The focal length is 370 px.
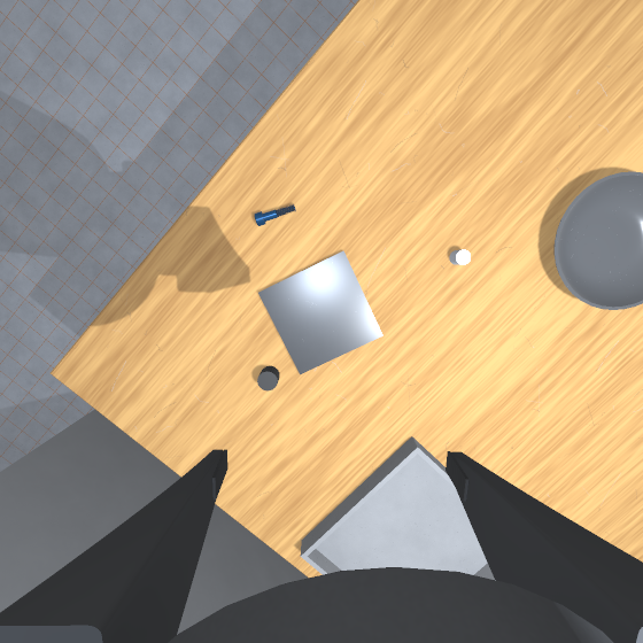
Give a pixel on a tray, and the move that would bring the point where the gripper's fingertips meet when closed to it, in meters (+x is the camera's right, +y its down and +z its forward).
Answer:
(399, 521), offset (0.081, 0.177, 0.287)

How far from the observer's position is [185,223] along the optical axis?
36.0cm

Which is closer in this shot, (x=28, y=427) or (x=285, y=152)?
(x=285, y=152)

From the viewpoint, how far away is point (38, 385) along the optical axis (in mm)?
1038

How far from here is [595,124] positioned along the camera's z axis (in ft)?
1.136

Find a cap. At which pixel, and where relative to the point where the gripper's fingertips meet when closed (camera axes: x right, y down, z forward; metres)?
(269, 378), offset (-0.057, 0.010, 0.241)

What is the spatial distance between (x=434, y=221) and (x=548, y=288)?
13.6 cm

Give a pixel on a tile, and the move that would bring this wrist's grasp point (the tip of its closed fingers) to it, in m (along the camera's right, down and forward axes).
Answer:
[320,312], offset (-0.006, -0.055, 0.244)

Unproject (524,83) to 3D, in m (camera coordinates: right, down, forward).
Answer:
(0.187, -0.220, 0.340)

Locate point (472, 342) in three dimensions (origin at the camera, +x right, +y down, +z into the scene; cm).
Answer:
(15.6, 2.2, 38.1)

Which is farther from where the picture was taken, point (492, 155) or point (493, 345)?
point (493, 345)

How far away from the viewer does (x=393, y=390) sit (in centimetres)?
38.9

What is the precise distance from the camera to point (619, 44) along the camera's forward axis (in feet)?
1.099

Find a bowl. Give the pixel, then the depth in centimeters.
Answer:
(604, 242), 36.0 centimeters

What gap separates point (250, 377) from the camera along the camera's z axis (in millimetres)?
386

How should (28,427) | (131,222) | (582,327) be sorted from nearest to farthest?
(582,327) < (131,222) < (28,427)

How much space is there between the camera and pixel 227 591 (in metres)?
0.664

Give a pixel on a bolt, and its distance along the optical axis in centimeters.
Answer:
[272, 215], 34.9 centimeters

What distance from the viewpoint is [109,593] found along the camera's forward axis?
5.6 centimetres

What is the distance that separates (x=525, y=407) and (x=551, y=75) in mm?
323

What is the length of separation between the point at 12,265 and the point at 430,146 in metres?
1.125

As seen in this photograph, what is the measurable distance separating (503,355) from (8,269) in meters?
1.202
